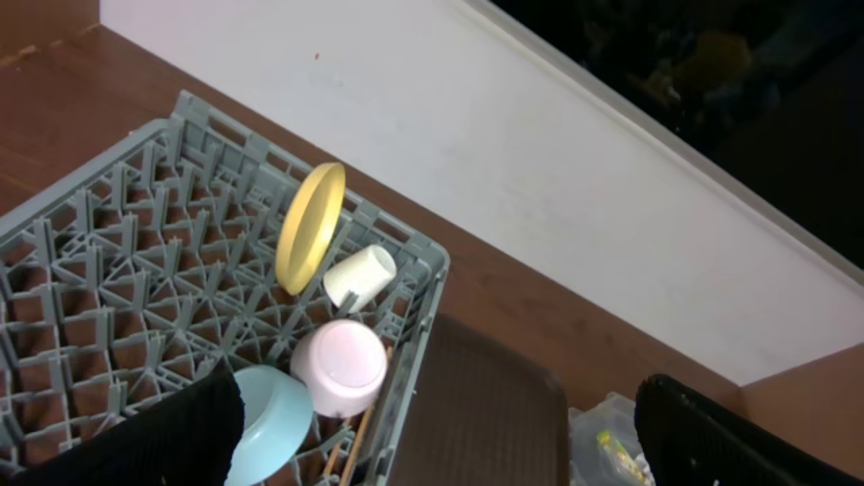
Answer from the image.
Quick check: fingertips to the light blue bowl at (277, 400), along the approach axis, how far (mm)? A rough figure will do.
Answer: 246 mm in the pointing direction.
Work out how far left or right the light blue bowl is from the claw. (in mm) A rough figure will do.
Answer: Approximately 154 mm to the left.
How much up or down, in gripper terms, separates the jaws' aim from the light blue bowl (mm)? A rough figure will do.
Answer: Just 254 mm down.
